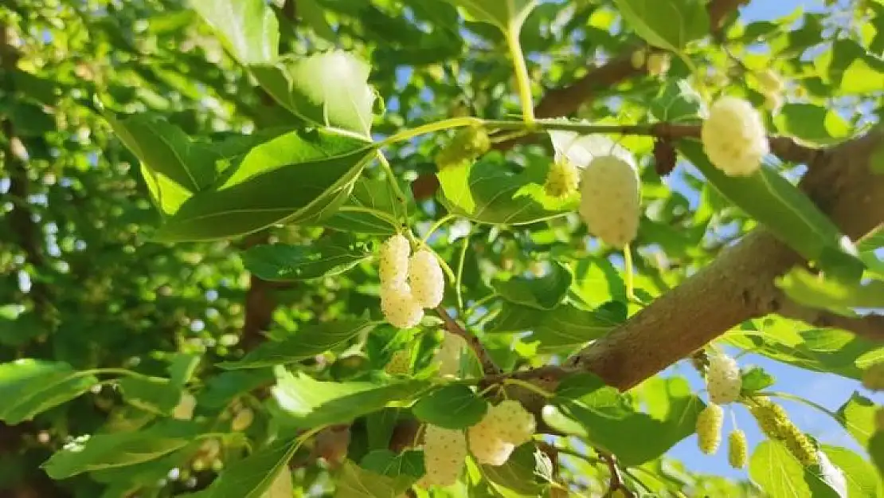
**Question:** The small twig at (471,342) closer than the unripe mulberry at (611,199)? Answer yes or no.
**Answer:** No

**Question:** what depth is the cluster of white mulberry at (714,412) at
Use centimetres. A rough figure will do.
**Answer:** 43

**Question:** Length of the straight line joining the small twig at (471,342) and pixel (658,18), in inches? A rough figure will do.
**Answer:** 6

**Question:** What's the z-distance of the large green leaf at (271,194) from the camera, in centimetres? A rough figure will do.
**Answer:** 35

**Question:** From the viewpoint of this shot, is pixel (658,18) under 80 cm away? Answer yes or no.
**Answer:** Yes

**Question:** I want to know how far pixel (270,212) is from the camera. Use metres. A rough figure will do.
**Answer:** 0.36

